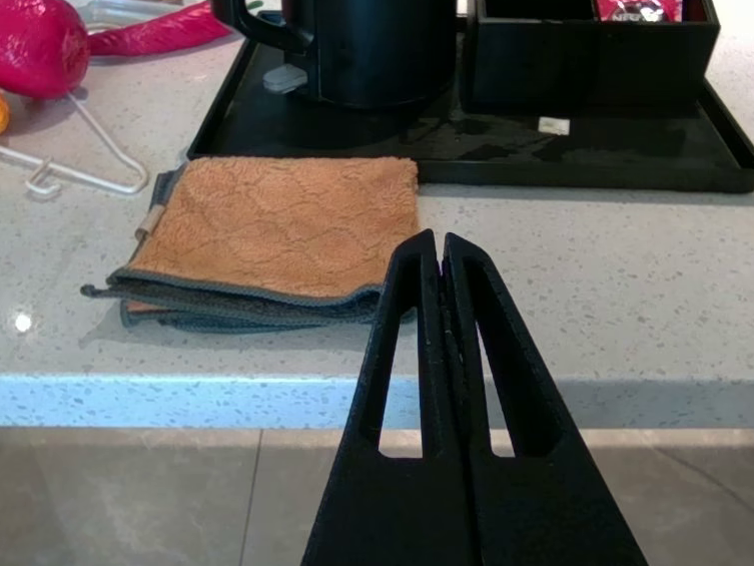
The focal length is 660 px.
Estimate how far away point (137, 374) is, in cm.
29.4
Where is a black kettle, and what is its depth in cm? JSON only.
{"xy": [362, 37], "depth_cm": 43.9}
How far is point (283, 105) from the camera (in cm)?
48.3
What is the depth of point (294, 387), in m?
0.291
